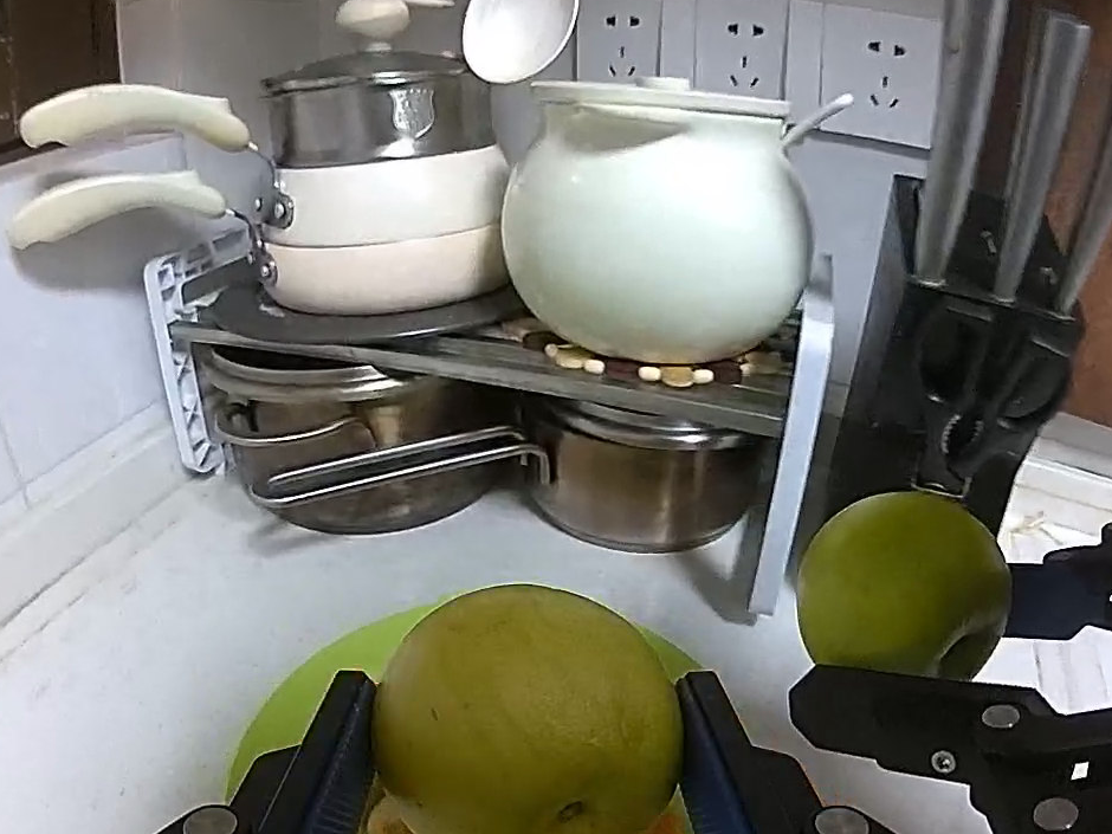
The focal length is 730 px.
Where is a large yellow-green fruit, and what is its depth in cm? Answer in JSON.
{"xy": [529, 731], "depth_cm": 9.6}
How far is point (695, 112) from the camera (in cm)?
25.9
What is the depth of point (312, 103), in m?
0.35
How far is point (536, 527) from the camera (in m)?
0.46
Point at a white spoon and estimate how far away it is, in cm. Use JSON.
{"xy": [522, 11], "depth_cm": 33.9}
